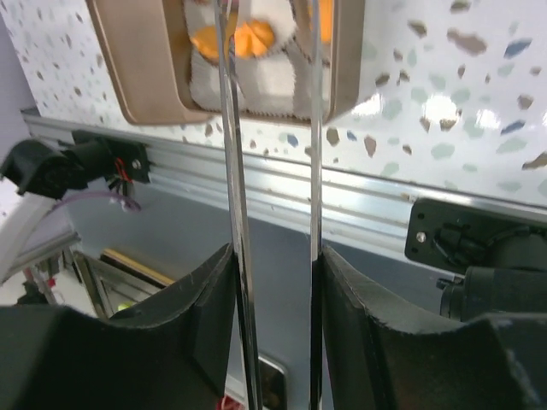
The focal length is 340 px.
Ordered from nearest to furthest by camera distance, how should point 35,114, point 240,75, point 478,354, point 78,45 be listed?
point 478,354, point 240,75, point 78,45, point 35,114

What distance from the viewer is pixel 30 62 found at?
611 mm

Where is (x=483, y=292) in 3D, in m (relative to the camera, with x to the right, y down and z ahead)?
(0.120, 0.049, 0.196)

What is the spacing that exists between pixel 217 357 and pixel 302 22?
28.3cm

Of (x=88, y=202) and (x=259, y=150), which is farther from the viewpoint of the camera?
(x=88, y=202)

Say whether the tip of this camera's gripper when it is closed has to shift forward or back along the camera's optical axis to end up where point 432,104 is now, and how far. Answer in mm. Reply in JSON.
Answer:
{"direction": "forward", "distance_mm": 137}

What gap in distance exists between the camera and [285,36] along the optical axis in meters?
0.311

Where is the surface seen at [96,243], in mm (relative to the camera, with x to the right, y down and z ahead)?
(-435, 79, 789)

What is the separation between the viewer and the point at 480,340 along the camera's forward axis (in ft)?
0.111

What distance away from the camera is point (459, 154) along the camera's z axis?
291 mm

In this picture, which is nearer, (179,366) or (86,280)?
(179,366)

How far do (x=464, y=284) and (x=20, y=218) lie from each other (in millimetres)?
559

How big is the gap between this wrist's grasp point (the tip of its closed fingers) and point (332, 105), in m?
0.170

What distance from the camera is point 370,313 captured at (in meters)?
0.072

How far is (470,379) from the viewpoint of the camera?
0.036m

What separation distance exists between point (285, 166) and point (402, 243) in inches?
6.16

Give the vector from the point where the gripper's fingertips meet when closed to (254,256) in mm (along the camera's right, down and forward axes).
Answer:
(-37, 50, 344)

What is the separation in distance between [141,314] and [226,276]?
0.136 ft

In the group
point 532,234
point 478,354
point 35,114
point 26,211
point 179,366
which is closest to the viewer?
point 478,354

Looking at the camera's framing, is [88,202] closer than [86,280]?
Yes

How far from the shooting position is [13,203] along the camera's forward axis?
465 millimetres

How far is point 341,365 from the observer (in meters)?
0.089

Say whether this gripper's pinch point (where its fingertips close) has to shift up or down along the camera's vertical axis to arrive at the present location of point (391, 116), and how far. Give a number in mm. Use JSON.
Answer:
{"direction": "up", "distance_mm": 104}

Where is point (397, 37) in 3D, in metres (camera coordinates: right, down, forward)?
(0.097, -0.145, 0.278)

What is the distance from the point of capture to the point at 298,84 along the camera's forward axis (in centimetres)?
31.9

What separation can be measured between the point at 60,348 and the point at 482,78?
31.1 cm

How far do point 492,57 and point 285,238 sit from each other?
29.1cm
